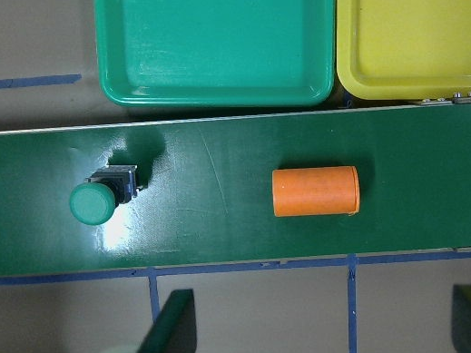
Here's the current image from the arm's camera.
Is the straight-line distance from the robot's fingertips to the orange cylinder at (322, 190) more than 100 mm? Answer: yes
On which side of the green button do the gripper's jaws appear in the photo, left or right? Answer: right
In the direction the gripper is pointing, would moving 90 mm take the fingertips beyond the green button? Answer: no
